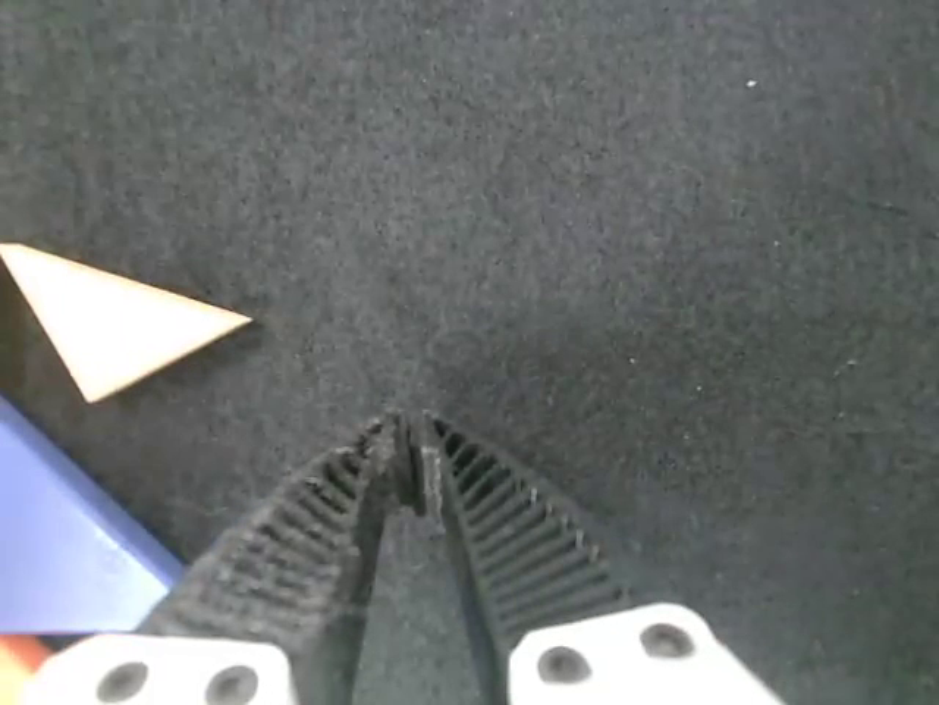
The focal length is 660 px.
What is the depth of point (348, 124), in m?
0.136
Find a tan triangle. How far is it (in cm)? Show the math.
Position in the image: (106, 331)
Endpoints: (87, 402), (127, 277)
Apparent size = sqrt((127 - 87)**2 + (402 - 277)**2) = 131 px
True size ~ 2.6 cm
Distance = focal length * true size / apparent size = 660 * 2.6 / 131 = 13.1 cm
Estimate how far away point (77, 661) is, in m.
0.073
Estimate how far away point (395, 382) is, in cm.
13.8
